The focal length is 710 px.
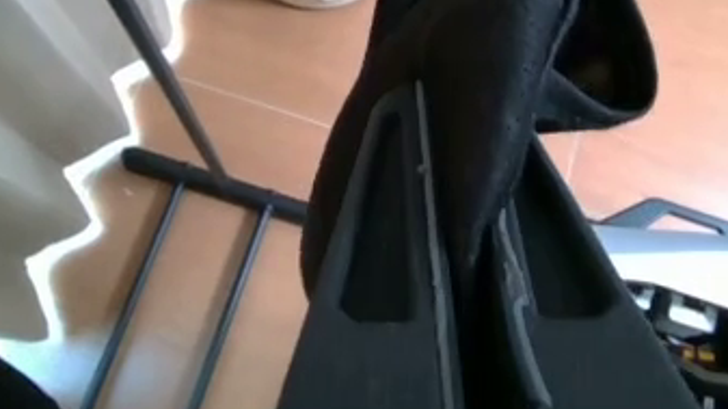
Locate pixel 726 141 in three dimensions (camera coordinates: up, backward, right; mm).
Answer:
(120, -1302, 695)

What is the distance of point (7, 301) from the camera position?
111.1cm

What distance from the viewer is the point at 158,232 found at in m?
1.242

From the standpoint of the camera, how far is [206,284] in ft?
4.005

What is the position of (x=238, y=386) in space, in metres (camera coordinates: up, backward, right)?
(-0.291, -1.176, -0.201)

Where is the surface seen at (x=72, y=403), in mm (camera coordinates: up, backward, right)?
(-316, -1175, -466)

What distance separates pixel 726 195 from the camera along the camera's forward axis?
4.183 ft

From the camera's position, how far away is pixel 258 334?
119.7 cm

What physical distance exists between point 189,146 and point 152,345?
347 mm

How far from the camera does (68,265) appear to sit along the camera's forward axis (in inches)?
48.70

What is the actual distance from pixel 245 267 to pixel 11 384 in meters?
0.645

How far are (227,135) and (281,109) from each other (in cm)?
10.9

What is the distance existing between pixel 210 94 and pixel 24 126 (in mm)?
384

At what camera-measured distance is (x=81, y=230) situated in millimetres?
1229

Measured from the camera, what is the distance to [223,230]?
1.246m

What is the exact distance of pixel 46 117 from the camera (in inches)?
40.07

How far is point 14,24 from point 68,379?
0.622 metres

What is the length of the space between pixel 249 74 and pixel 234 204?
25.3 centimetres
